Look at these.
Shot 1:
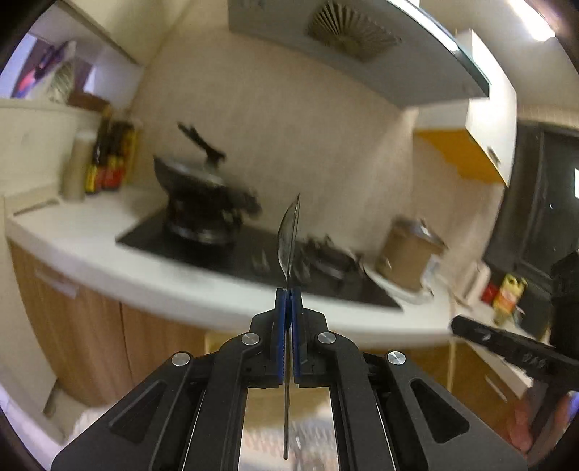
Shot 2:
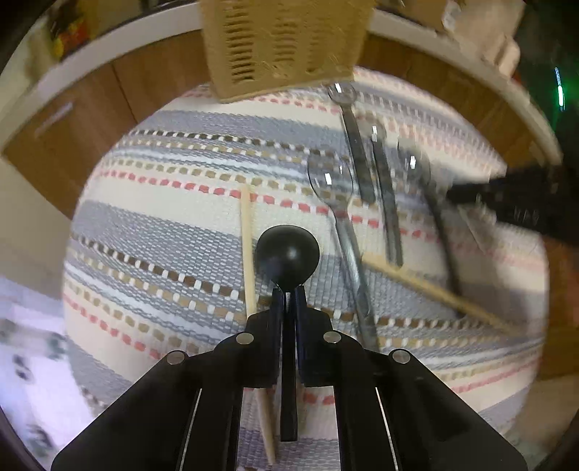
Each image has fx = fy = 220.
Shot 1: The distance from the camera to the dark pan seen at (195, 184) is 43.8cm.
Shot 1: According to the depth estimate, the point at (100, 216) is 40.1cm from the camera.
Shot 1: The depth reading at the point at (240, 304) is 35.2cm.
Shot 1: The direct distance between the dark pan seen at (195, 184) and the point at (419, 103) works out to 96.4cm.
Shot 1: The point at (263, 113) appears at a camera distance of 77.2cm.
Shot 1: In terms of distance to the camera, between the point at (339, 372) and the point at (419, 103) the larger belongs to the point at (419, 103).
